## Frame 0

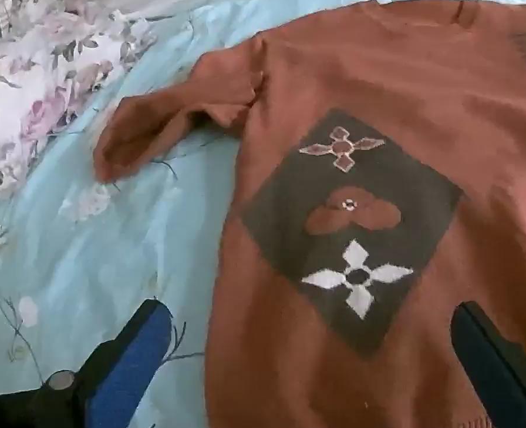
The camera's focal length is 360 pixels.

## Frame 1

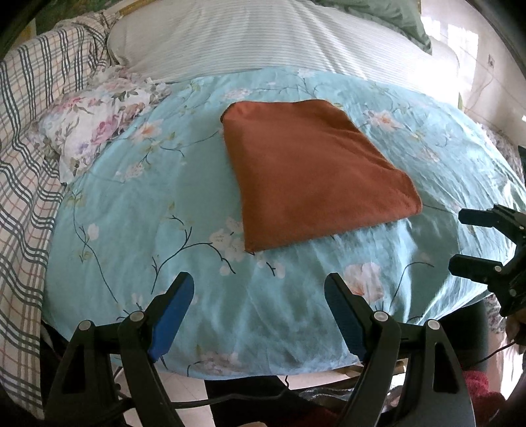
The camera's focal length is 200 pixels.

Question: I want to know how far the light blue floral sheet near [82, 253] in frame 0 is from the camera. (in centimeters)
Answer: around 36.0 centimeters

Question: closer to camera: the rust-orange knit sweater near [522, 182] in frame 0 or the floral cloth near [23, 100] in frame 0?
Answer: the rust-orange knit sweater

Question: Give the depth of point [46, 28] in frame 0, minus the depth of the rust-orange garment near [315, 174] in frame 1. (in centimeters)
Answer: 37.6 centimeters

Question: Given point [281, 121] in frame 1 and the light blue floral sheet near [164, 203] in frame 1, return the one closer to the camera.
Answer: the light blue floral sheet near [164, 203] in frame 1

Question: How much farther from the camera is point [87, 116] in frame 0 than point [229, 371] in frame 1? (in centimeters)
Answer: 41.6 centimeters

